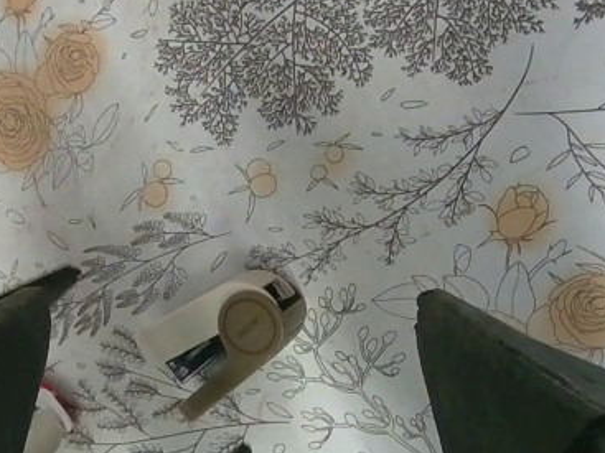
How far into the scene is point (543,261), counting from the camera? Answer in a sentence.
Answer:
Point (543,261) lies at roughly 227 mm from the camera.
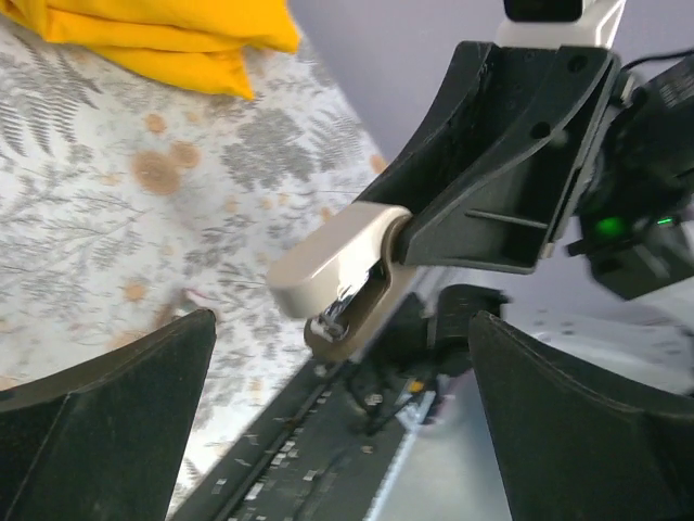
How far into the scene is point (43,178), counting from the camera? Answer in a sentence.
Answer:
Point (43,178) lies at roughly 324 mm from the camera.
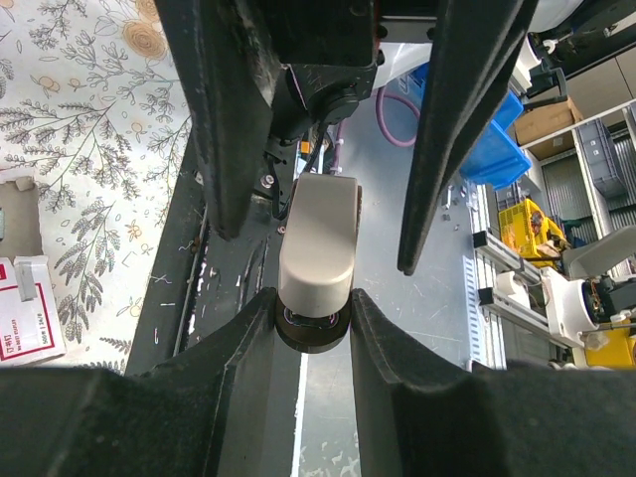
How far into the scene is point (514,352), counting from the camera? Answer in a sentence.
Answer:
Point (514,352) lies at roughly 726 mm from the camera.
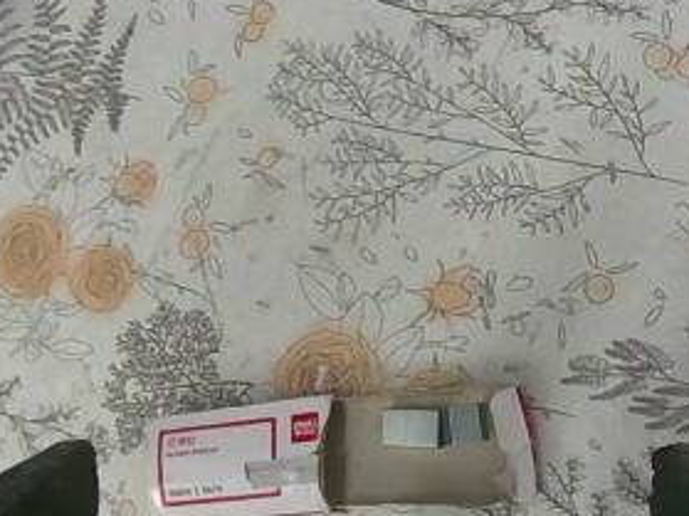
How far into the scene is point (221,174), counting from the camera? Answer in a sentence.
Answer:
Point (221,174) lies at roughly 369 mm from the camera.
